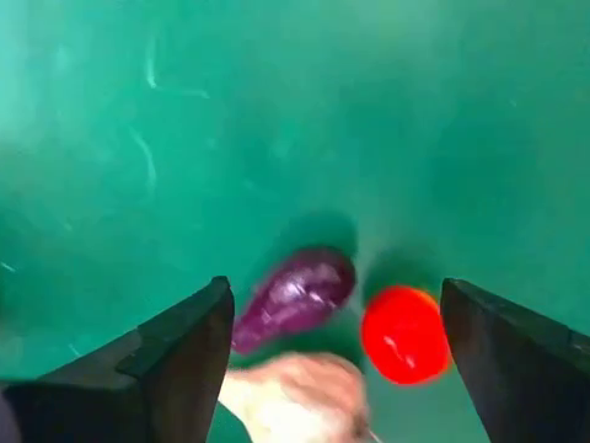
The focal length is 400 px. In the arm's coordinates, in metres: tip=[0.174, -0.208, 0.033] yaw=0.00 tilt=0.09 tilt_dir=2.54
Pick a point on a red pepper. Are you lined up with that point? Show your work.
Red pepper: pixel (402, 330)
Going straight down, the gripper lands at: (339, 258)
Error right in the picture ≈ 0.021 m
Error up in the picture ≈ -0.019 m
Picture right, in the arm's axes = (cos(yaw), sin(yaw)) = (cos(0.00), sin(0.00)) = (1.000, 0.000)
Picture up, in the arm's axes = (-sin(yaw), cos(yaw)) = (0.000, 1.000)
Move = error right · picture right + error up · picture up = 0.021 · (1.000, 0.000) + (-0.019) · (0.000, 1.000) = (0.021, -0.019) m
Target = tip + move = (0.174, -0.208) + (0.021, -0.019) = (0.195, -0.227) m
Length of the move = √(0.021² + (-0.019)²) = 0.028 m
Lined up (within 0.02 m)? 0.028 ≥ 0.02, so no
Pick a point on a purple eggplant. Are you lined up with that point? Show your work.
Purple eggplant: pixel (306, 288)
Going straight down, the gripper lands at: (339, 258)
Error right in the picture ≈ -0.010 m
Error up in the picture ≈ -0.009 m
Picture right, in the arm's axes = (cos(yaw), sin(yaw)) = (cos(0.00), sin(0.00)) = (1.000, 0.000)
Picture up, in the arm's axes = (-sin(yaw), cos(yaw)) = (0.000, 1.000)
Move = error right · picture right + error up · picture up = -0.010 · (1.000, 0.000) + (-0.009) · (0.000, 1.000) = (-0.010, -0.009) m
Target = tip + move = (0.174, -0.208) + (-0.010, -0.009) = (0.164, -0.217) m
Length of the move = √((-0.010)² + (-0.009)²) = 0.013 m
Lined up (within 0.02 m)? 0.013 < 0.02, so yes
